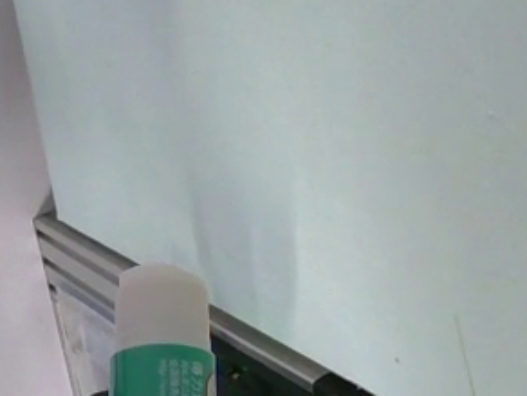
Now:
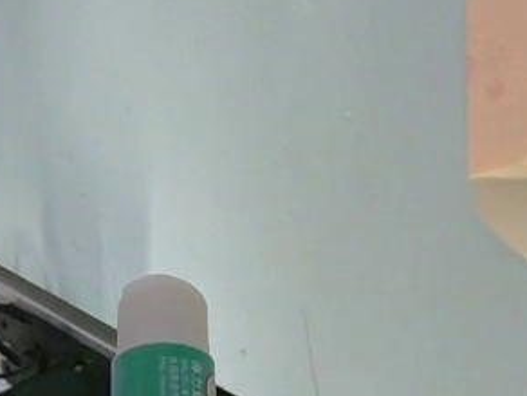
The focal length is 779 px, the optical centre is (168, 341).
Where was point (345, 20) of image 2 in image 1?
[480, 11]
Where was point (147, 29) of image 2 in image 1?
[279, 38]
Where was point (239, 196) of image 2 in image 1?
[381, 201]
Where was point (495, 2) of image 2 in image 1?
out of view
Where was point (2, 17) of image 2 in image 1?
[144, 37]
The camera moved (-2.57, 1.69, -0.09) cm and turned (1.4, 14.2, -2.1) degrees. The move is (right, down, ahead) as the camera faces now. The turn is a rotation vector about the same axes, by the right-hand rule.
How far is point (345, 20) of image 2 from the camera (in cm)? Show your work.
Match in image 1: (480, 11)
Lens distortion: small
Corrected for the turn = (480, 11) rotated by (-1.4, -14.2, 2.1) degrees = (281, 61)
Parallax in x = 281 - 345 = -64 px
Pixels from centre = 281 - 168 = 113 px
Depth = (focal length * move right - pixels from centre * move ahead) / parallax = (779 * (-2.57) - 113 * (-0.09)) / (-64) = (-2002.03 - (-10.17)) / (-64) = -1991.86 / (-64) = 31.1 cm
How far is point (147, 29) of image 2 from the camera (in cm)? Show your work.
Match in image 1: (279, 38)
Lens distortion: small
Corrected for the turn = (279, 38) rotated by (-1.4, -14.2, 2.1) degrees = (95, 62)
Parallax in x = 95 - 147 = -52 px
Pixels from centre = 95 - 168 = -73 px
Depth = (focal length * move right - pixels from centre * move ahead) / parallax = (779 * (-2.57) - (-73) * (-0.09)) / (-52) = (-2002.03 - 6.57) / (-52) = -2008.6 / (-52) = 38.6 cm
